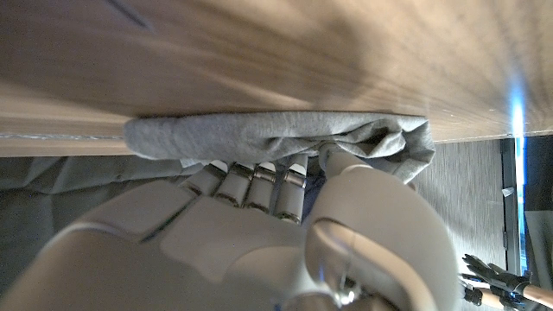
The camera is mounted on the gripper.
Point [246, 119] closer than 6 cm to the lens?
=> no
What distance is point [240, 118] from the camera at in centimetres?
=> 9.3 cm
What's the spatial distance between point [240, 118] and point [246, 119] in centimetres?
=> 0.3 cm
